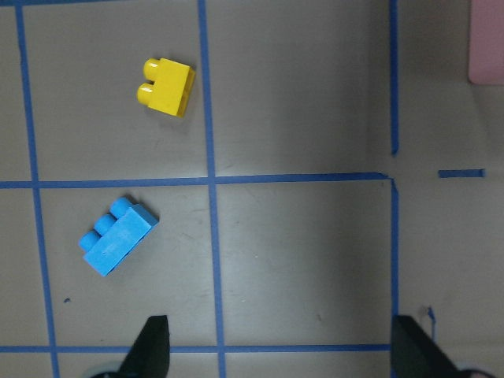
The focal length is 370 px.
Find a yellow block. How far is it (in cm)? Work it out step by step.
Location: (172, 78)
Endpoints: (158, 110), (172, 61)
Span in pixels = √((172 − 158)² + (110 − 61)²) = 51 px
Actual span ≈ 6.1 cm
Distance = focal length × actual span / span in pixels = 370 × 6.1 / 51 = 44.3 cm
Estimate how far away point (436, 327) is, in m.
0.496
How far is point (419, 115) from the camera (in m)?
0.467
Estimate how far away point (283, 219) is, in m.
0.487
